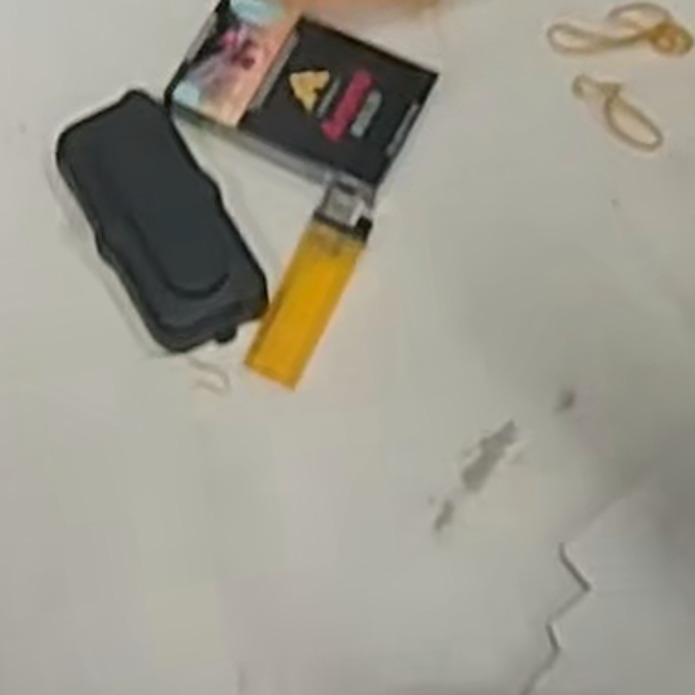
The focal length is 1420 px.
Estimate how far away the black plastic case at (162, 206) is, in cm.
57.4
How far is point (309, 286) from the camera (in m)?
0.56
